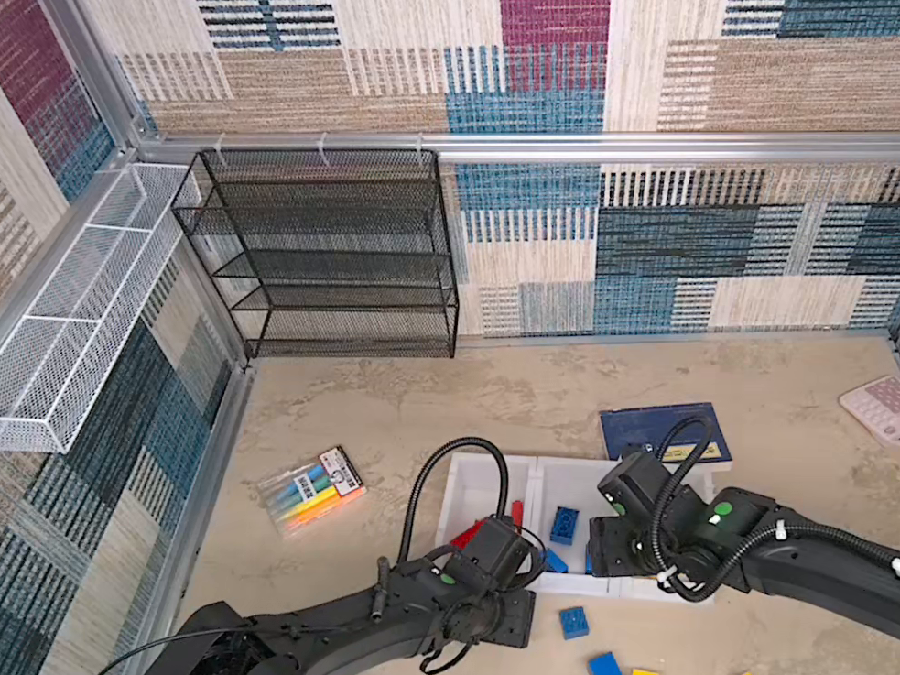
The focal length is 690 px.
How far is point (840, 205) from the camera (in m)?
1.073
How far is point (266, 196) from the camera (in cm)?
103.2
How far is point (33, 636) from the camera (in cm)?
77.0
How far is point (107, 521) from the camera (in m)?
0.895
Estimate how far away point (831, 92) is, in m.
0.925
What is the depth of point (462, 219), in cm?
108.3
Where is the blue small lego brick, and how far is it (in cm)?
(574, 621), 89.0 cm
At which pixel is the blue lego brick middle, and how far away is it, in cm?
(604, 669), 84.4 cm
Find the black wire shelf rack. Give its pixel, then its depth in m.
(306, 251), 1.112 m
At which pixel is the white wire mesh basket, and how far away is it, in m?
(33, 388), 0.718 m
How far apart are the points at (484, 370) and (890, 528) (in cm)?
67.1
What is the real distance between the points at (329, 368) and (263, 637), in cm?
77.0
